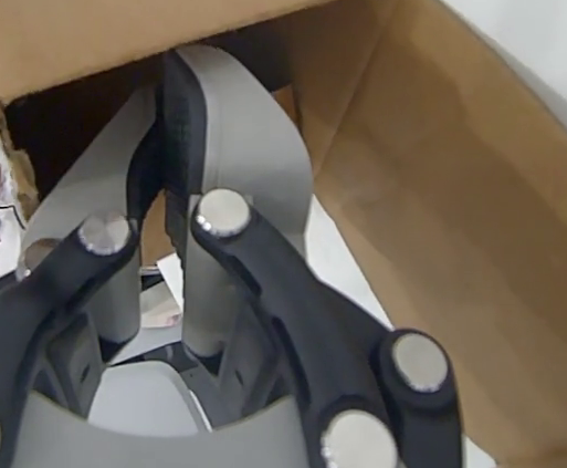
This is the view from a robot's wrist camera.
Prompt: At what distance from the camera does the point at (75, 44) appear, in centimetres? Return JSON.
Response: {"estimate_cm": 7.8}

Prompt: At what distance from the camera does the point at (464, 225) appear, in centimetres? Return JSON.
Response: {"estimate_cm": 11.7}

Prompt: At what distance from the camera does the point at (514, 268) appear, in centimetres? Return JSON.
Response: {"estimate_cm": 11.1}

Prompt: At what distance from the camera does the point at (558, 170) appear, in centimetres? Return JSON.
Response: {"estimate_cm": 9.2}

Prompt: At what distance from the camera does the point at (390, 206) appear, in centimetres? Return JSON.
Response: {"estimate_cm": 13.5}

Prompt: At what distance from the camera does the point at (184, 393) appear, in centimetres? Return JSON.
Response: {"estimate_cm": 58.6}

